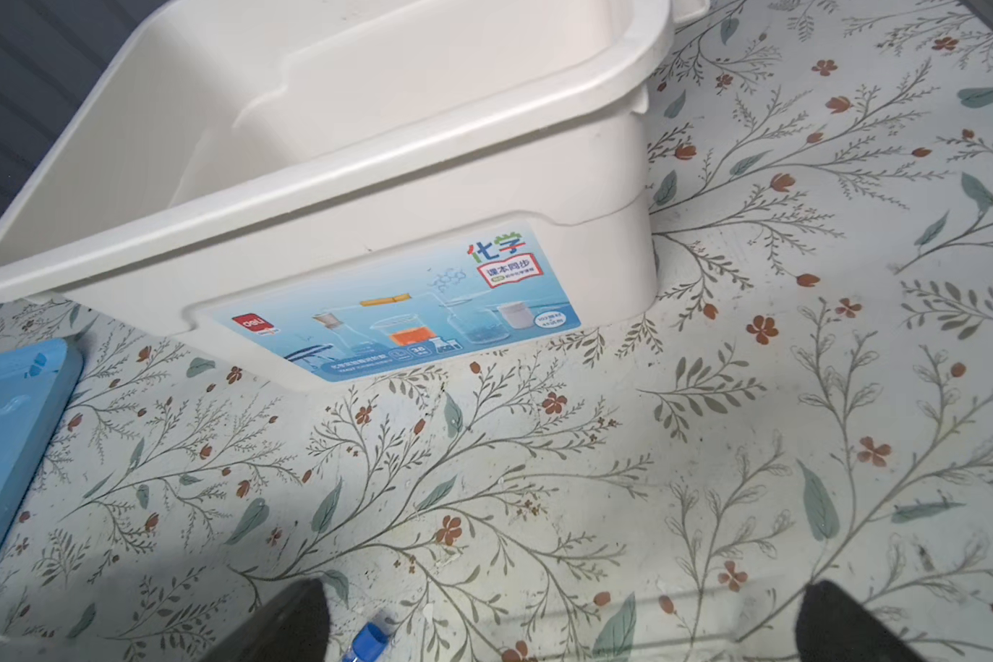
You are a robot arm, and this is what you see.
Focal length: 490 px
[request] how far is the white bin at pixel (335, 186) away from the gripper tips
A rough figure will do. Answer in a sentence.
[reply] The distance from the fingertips to the white bin is 147 mm.
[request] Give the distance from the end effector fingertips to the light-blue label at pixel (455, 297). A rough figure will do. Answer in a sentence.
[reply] The gap between the jaw tips and the light-blue label is about 185 mm.
